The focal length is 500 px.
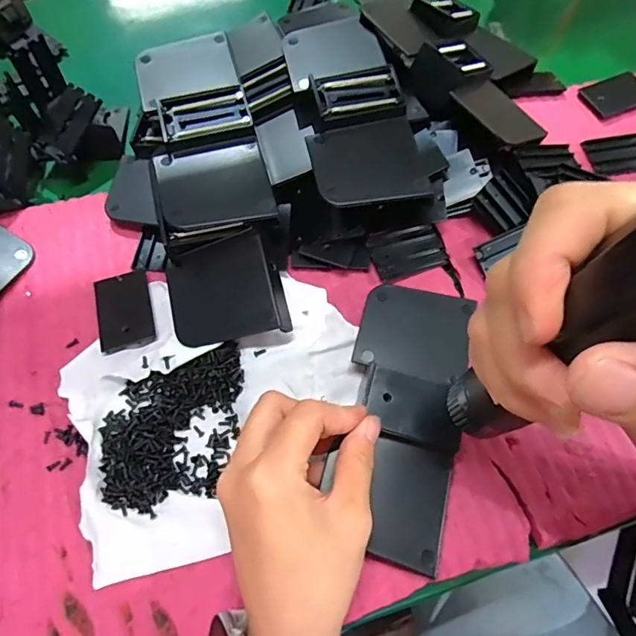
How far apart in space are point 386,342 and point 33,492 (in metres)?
0.226

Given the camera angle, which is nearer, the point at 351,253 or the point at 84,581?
the point at 84,581

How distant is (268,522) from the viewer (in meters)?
0.213

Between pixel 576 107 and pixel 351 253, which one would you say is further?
pixel 576 107

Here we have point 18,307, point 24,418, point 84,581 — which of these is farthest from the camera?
point 18,307

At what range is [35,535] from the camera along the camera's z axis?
0.280 metres

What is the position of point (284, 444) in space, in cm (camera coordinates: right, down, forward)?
(-1.5, 5.7, 22.6)

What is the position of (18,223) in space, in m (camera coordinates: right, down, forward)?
(-0.221, -0.070, 0.367)

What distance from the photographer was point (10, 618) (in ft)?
0.871

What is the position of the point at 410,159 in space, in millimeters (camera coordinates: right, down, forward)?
(61, -105, 327)

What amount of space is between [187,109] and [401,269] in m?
0.184

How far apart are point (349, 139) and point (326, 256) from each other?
0.079m

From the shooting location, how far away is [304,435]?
0.772 feet

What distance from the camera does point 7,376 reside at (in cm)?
31.8

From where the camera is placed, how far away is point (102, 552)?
27.7 cm

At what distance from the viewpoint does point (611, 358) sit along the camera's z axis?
115 mm

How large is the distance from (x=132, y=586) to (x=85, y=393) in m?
0.115

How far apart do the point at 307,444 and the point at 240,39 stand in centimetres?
33.3

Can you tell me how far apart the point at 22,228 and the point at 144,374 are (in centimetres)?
15.9

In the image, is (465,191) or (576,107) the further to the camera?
(576,107)

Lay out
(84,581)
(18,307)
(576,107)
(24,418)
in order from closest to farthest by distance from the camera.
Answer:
(84,581), (24,418), (18,307), (576,107)

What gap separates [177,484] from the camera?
0.290 metres

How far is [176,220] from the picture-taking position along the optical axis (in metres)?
0.311
